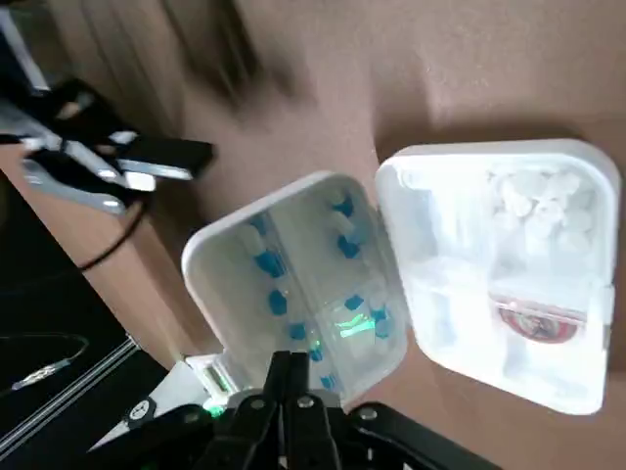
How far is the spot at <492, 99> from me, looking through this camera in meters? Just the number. 0.119
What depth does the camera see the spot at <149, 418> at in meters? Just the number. 0.674
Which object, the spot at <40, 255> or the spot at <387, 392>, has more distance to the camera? spot at <40, 255>
